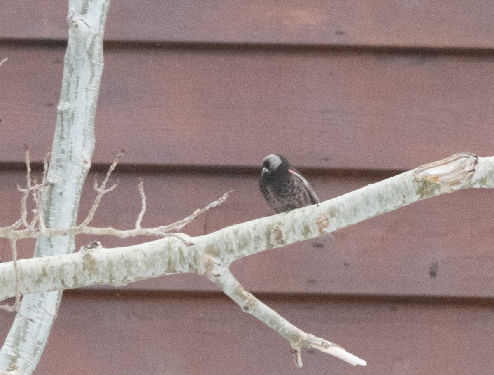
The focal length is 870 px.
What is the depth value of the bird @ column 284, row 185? about 48.1 in
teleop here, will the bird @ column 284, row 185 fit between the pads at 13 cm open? yes
